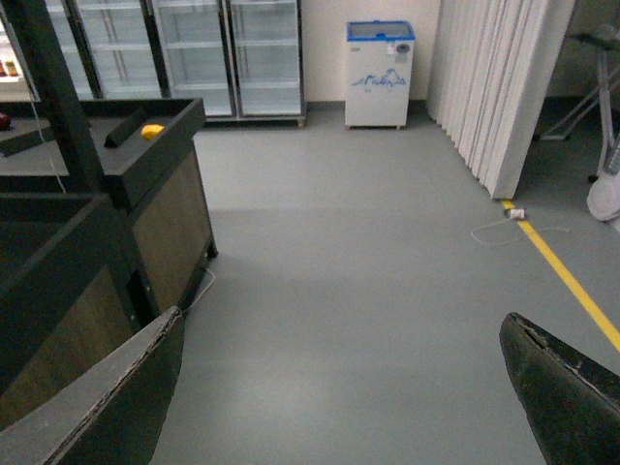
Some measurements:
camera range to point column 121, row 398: 7.1 centimetres.
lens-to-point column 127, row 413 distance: 7.3 centimetres.
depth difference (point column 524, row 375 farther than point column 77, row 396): 2.2 centimetres.
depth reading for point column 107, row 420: 6.8 centimetres.
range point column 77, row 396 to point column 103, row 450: 1.1 centimetres.
